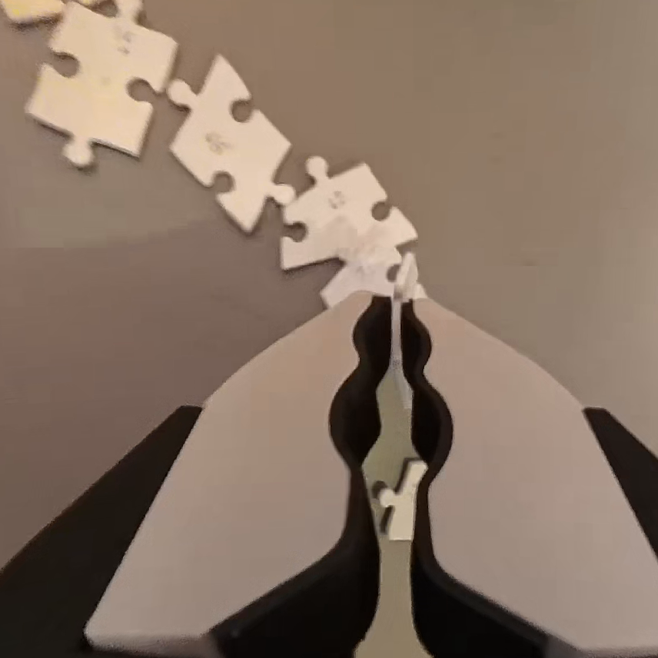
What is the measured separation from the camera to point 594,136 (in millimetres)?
201

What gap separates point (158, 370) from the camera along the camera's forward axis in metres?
0.168

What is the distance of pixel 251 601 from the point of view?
0.067m

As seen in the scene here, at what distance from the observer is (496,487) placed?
0.078 meters

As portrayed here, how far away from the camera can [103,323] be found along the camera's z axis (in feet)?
0.536

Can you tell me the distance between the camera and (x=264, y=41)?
169 mm

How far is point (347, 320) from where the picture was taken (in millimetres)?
115

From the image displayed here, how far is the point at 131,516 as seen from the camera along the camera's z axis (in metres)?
0.078

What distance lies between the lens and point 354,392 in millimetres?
98

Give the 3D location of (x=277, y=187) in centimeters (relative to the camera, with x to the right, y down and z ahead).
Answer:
(-1.2, -3.7, 17.0)
